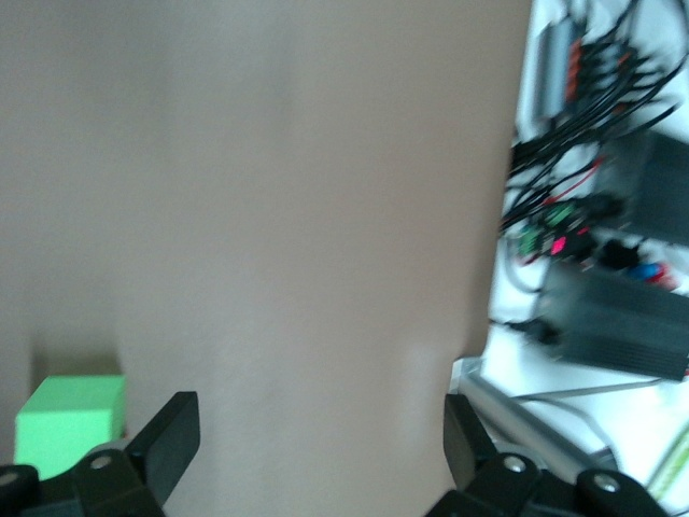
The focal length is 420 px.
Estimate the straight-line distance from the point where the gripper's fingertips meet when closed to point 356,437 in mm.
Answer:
332

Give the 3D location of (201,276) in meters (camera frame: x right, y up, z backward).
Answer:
(-0.133, -0.012, -0.379)

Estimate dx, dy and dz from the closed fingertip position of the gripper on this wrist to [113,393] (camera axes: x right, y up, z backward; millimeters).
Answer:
(-183, -45, -177)

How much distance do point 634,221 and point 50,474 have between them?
58.9cm

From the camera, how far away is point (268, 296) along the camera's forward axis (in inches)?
15.86

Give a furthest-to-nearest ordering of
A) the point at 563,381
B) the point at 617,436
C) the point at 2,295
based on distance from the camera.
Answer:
1. the point at 617,436
2. the point at 563,381
3. the point at 2,295

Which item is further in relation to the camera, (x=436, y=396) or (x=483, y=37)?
(x=436, y=396)

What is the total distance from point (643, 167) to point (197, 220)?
0.46 metres

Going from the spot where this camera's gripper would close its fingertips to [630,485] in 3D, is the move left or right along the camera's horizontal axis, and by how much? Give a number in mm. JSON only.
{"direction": "right", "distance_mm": 75}

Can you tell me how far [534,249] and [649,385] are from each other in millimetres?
327

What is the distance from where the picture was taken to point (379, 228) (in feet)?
1.40

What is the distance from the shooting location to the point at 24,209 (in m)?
0.33

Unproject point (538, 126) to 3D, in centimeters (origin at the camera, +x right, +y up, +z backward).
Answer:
(20.8, 14.9, -45.2)

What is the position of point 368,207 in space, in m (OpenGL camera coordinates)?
(0.021, 0.056, -0.419)

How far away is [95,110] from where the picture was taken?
0.33 metres

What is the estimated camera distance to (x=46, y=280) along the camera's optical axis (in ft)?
1.11

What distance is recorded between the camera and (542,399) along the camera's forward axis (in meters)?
0.54

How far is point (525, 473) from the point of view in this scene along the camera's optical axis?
10.1 cm

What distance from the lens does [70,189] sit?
0.33 metres

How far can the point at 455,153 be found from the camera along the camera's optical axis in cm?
44.1

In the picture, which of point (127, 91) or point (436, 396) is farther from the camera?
point (436, 396)

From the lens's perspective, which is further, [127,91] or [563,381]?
[563,381]

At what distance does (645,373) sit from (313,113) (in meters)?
0.49

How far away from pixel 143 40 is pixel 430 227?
12.21 inches

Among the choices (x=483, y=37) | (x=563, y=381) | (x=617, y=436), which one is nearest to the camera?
(x=483, y=37)

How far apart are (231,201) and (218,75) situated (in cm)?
10.6

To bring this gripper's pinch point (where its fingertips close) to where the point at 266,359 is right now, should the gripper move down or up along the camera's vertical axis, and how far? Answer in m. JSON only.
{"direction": "down", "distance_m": 0.033}
